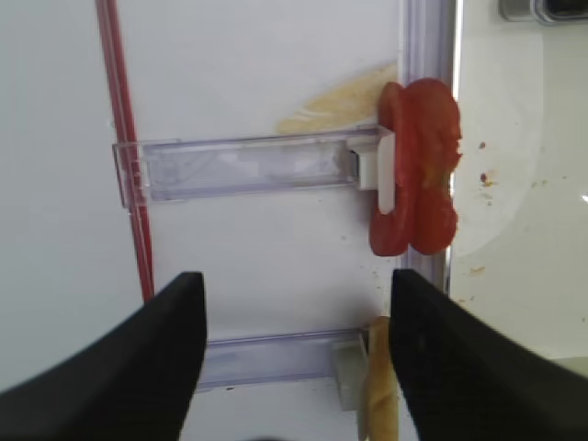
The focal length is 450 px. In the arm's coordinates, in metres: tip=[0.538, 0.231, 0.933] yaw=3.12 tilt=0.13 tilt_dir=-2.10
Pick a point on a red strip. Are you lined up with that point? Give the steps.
Red strip: pixel (108, 25)
Where the gripper would land: (278, 177)
Offset right in the image ≈ -0.091 m
Offset up in the image ≈ 0.086 m
Image right, in the arm's axes = (cos(yaw), sin(yaw)) = (cos(3.12), sin(3.12)) = (-1.000, 0.022)
Image up, in the arm's axes = (-sin(yaw), cos(yaw)) = (-0.022, -1.000)
Move = offset right * image right + offset up * image up = -0.091 * (-1.000, 0.022) + 0.086 * (-0.022, -1.000) = (0.089, -0.088) m
New position = tip + move = (0.538, 0.231) + (0.089, -0.088) = (0.627, 0.143) m
Length of the move = sqrt(0.089^2 + (-0.088)^2) = 0.125 m
Lined up (within 0.02 m)? 0.125 >= 0.02, so no
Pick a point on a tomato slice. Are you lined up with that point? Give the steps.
Tomato slice: pixel (390, 230)
Where the gripper would land: (278, 177)
Offset right in the image ≈ 0.058 m
Offset up in the image ≈ -0.020 m
Image right, in the arm's axes = (cos(yaw), sin(yaw)) = (cos(3.12), sin(3.12)) = (-1.000, 0.022)
Image up, in the arm's axes = (-sin(yaw), cos(yaw)) = (-0.022, -1.000)
Move = offset right * image right + offset up * image up = 0.058 * (-1.000, 0.022) + (-0.020) * (-0.022, -1.000) = (-0.058, 0.021) m
New position = tip + move = (0.538, 0.231) + (-0.058, 0.021) = (0.480, 0.252) m
Length of the move = sqrt((-0.058)^2 + 0.021^2) = 0.062 m
Lined up (within 0.02 m)? 0.062 >= 0.02, so no
